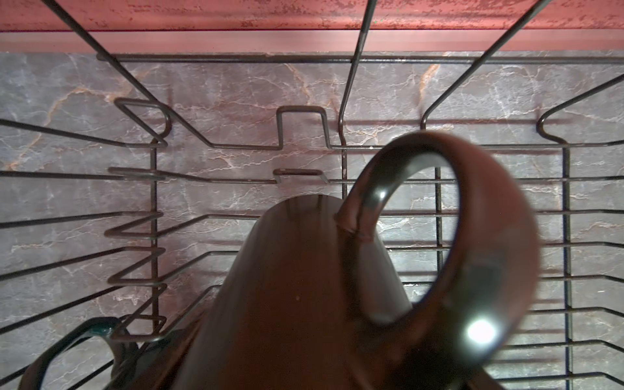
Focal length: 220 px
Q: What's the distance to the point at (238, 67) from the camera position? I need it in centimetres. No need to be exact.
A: 19 centimeters
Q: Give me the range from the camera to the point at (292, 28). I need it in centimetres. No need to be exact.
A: 20 centimeters
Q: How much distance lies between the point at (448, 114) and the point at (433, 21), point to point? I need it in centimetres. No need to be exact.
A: 8 centimeters
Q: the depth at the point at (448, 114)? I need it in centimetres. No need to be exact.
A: 20 centimeters
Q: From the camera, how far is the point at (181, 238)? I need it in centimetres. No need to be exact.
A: 19 centimeters
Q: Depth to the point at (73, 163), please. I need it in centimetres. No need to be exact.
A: 19 centimeters
